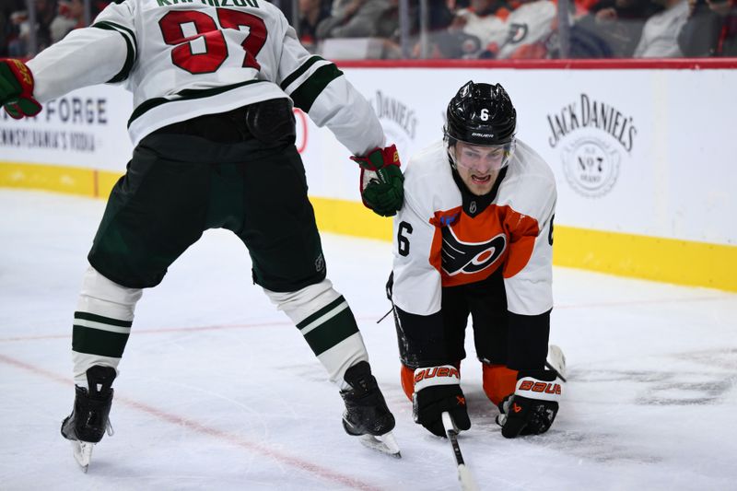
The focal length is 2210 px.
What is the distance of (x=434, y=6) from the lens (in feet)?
40.2

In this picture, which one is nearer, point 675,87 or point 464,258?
point 464,258

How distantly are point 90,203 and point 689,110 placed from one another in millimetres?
7482

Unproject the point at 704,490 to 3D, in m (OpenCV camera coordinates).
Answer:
(0.69, 0.50, 4.51)

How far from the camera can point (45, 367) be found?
6820 millimetres

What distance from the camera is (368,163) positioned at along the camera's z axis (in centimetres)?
521

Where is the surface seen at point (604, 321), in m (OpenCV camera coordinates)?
(0.86, 0.28, 8.05)

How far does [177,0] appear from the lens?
4.71m

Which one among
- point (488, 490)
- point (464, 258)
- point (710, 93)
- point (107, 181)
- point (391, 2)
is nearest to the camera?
point (488, 490)

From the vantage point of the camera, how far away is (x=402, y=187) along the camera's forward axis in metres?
5.30

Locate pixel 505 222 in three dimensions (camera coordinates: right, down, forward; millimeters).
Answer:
(326, -55, 5266)

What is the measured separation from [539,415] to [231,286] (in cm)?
459

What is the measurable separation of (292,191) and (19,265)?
6210 mm

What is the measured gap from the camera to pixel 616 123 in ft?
32.2

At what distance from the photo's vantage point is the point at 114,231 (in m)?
4.62

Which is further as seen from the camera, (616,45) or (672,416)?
(616,45)

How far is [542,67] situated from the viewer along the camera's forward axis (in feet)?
34.7

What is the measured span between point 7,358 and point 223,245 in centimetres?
511

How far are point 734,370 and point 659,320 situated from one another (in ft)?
4.96

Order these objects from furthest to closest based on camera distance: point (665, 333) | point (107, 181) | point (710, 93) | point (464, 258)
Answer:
1. point (107, 181)
2. point (710, 93)
3. point (665, 333)
4. point (464, 258)

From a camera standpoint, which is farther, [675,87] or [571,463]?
[675,87]

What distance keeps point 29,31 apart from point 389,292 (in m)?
12.6

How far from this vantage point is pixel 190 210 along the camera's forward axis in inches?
182
